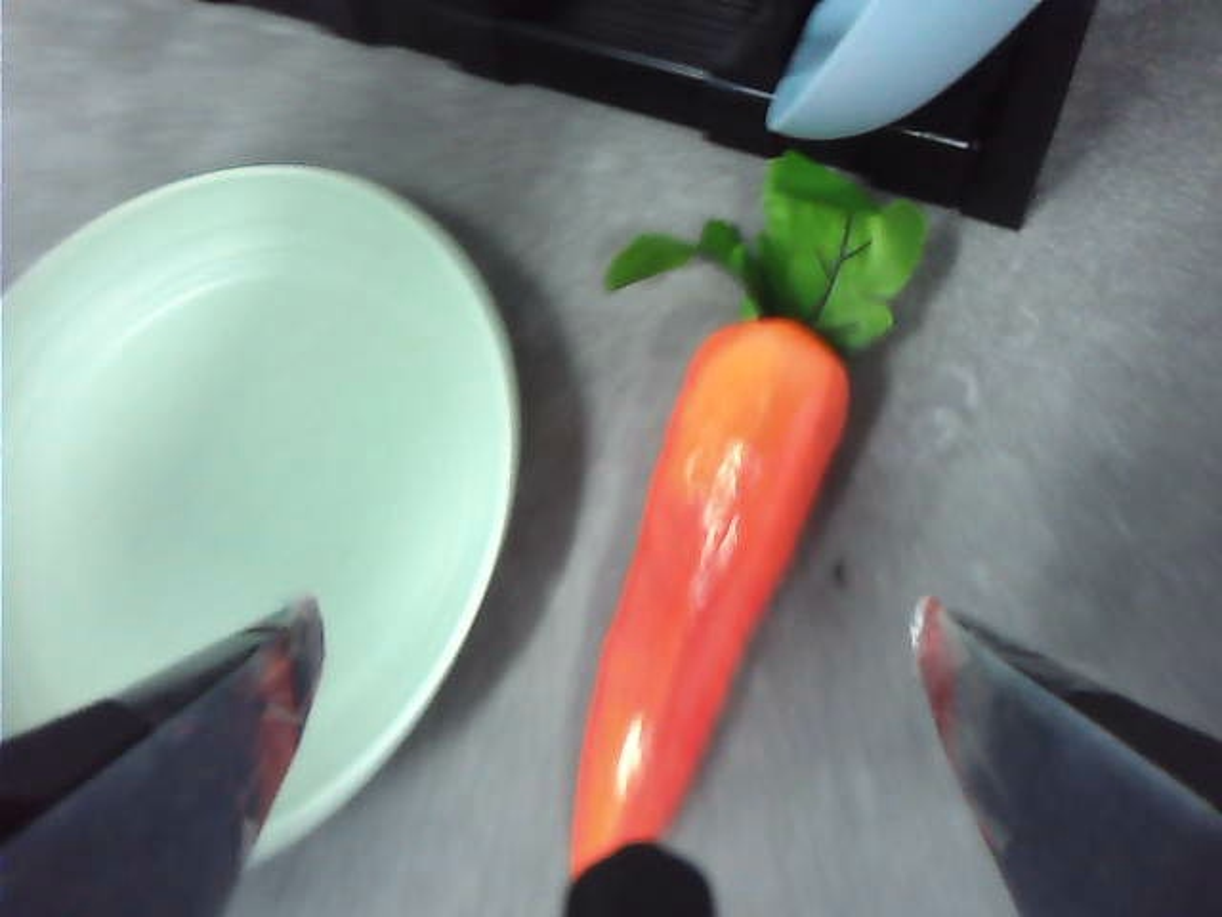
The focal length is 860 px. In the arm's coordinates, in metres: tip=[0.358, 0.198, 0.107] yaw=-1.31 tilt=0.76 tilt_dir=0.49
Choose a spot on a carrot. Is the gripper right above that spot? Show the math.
Carrot: at (716, 574)
Going straight down, the gripper lands at: (686, 675)
Offset right in the picture ≈ 0.008 m
Offset up in the picture ≈ 0.022 m
Picture right, in the arm's axes = (cos(yaw), sin(yaw)) = (cos(-1.31), sin(-1.31)) = (0.258, -0.966)
Picture up, in the arm's axes = (-sin(yaw), cos(yaw)) = (0.966, 0.258)
Move = offset right × picture right + offset up × picture up = 0.008 × (0.258, -0.966) + 0.022 × (0.966, 0.258) = (0.023, -0.002) m
Goal = tip + move = (0.358, 0.198) + (0.023, -0.002) = (0.381, 0.196) m
Length of the move = √(0.023² + (-0.002)²) = 0.023 m
Lined up (within 0.02 m)? 0.023 ≥ 0.02, so no
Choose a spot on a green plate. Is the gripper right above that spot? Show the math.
Green plate: at (230, 478)
Going straight down, the gripper lands at: (686, 675)
Offset right in the picture ≈ -0.144 m
Offset up in the picture ≈ 0.063 m
Picture right, in the arm's axes = (cos(yaw), sin(yaw)) = (cos(-1.31), sin(-1.31)) = (0.258, -0.966)
Picture up, in the arm's axes = (-sin(yaw), cos(yaw)) = (0.966, 0.258)
Move = offset right × picture right + offset up × picture up = -0.144 × (0.258, -0.966) + 0.063 × (0.966, 0.258) = (0.024, 0.155) m
Goal = tip + move = (0.358, 0.198) + (0.024, 0.155) = (0.382, 0.353) m
Length of the move = √(0.024² + 0.155²) = 0.157 m
Lined up (within 0.02 m)? 0.157 ≥ 0.02, so no
